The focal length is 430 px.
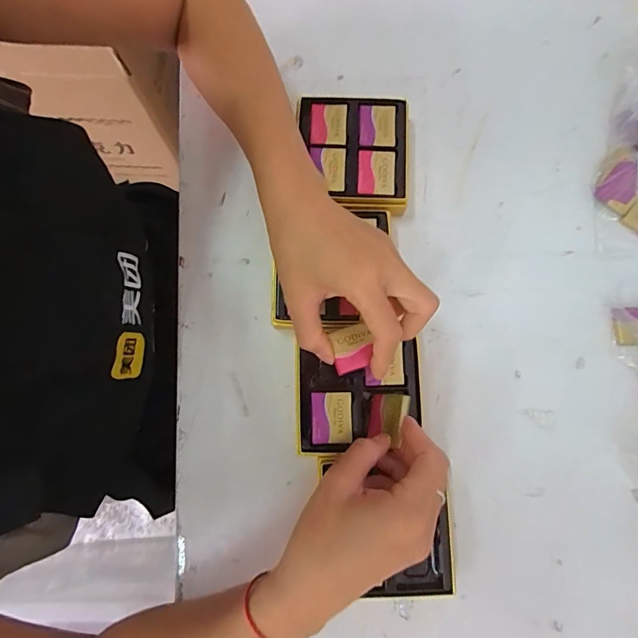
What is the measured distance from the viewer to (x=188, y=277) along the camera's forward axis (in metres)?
0.379

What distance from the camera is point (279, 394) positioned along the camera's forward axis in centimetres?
35.8

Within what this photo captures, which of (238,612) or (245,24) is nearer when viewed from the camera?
(238,612)

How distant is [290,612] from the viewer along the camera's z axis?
0.802 feet

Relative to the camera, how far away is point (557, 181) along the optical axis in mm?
393

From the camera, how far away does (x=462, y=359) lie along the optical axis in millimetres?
367

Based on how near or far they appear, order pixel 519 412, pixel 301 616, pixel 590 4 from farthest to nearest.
pixel 590 4, pixel 519 412, pixel 301 616

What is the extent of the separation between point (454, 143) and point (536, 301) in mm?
166

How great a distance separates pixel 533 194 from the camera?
393 millimetres

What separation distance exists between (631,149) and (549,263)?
5.01 inches

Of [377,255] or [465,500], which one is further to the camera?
[465,500]

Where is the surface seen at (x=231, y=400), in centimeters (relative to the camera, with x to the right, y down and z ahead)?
(-7.3, 6.8, 35.8)

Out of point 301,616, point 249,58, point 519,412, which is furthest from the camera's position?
point 519,412

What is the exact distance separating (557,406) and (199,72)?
0.395 metres

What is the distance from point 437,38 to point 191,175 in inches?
10.89

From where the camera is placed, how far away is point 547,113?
1.328ft

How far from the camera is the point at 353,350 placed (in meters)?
0.308

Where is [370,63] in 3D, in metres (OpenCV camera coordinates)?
(0.050, -0.248, 0.416)

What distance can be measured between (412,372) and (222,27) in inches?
11.93

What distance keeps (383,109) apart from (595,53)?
229mm

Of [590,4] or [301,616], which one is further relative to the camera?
[590,4]

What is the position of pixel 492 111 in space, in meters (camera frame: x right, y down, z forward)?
(0.166, -0.198, 0.411)

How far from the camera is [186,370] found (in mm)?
364
